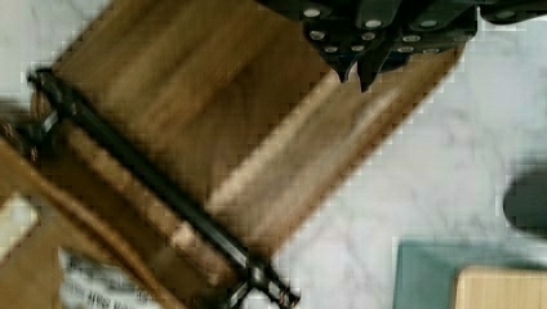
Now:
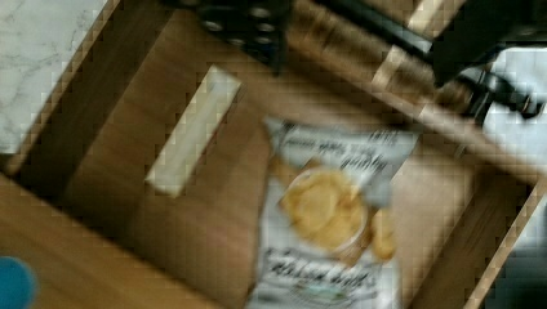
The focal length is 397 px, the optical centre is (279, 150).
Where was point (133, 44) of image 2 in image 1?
out of view
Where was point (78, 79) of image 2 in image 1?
out of view
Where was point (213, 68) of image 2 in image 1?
[14, 195]
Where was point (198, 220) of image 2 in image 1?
out of view
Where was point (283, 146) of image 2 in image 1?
[61, 286]
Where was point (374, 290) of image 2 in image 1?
out of view
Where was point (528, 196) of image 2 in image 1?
out of view
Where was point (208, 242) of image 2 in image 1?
out of view
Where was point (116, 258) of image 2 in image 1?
out of view
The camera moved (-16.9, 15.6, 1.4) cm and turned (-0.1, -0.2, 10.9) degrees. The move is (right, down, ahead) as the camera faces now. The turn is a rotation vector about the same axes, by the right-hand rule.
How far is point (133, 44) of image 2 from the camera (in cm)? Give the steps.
Match in image 1: out of view, so can't triangulate
Estimated depth ≈ 35.3 cm
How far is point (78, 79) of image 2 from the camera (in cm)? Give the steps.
Match in image 1: out of view, so can't triangulate
Estimated depth ≈ 30.7 cm
